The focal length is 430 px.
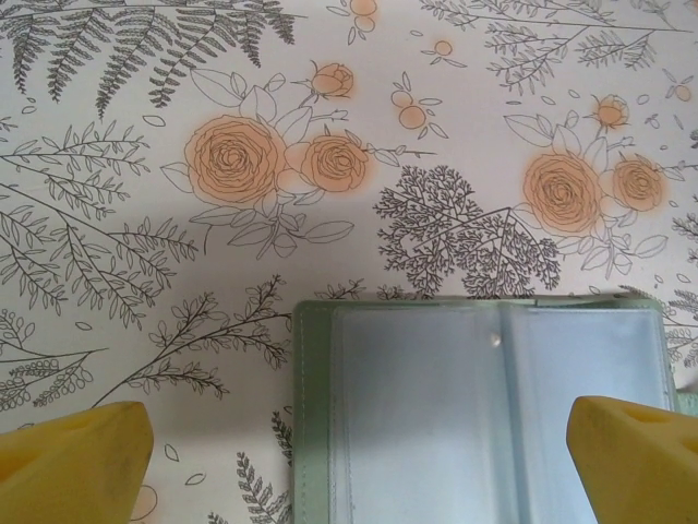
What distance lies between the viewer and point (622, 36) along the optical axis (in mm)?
223

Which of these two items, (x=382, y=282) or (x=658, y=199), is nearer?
(x=382, y=282)

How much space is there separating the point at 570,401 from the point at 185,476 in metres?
0.150

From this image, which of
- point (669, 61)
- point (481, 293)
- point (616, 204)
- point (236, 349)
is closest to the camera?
point (236, 349)

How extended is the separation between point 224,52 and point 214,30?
0.040ft

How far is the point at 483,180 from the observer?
0.624 feet

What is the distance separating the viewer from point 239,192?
0.171 meters

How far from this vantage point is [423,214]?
0.596 ft

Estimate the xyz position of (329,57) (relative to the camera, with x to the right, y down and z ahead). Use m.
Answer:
(-0.010, -0.093, 0.191)

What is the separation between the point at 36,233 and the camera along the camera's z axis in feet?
0.508

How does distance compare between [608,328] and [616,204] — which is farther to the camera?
[616,204]

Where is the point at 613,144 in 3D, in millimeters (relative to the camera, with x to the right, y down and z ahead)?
(128, -58, 206)

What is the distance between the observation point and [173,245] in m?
0.162

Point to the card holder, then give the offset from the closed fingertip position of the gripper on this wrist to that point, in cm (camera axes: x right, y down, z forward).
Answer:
(479, 404), offset (4.8, 2.1, 7.3)

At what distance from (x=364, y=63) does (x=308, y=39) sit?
28 millimetres

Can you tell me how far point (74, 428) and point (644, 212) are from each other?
0.764 ft

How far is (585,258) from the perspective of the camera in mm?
190

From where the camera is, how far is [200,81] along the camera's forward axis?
0.179 m
